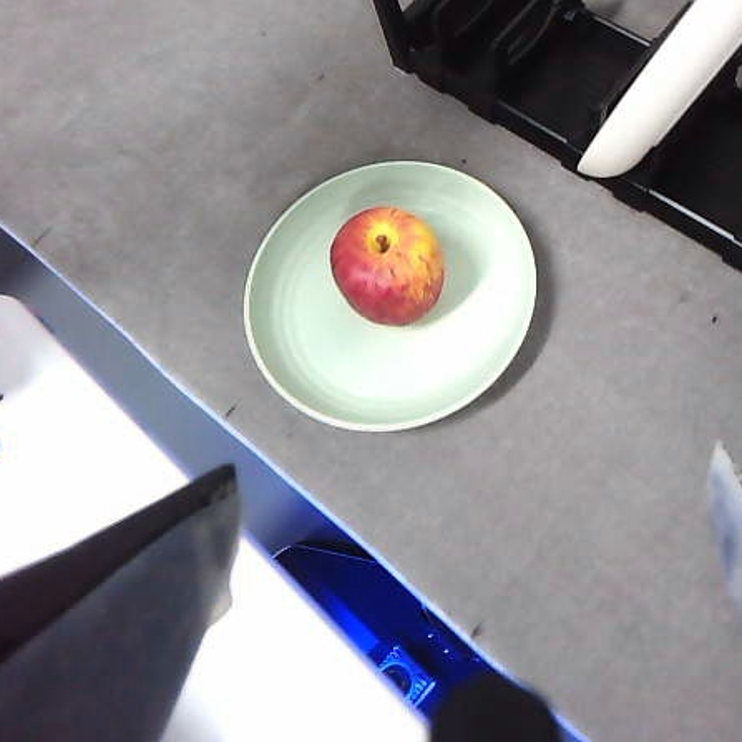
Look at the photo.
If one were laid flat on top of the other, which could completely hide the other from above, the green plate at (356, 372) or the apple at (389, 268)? The green plate
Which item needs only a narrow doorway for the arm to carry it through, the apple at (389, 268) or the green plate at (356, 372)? The apple
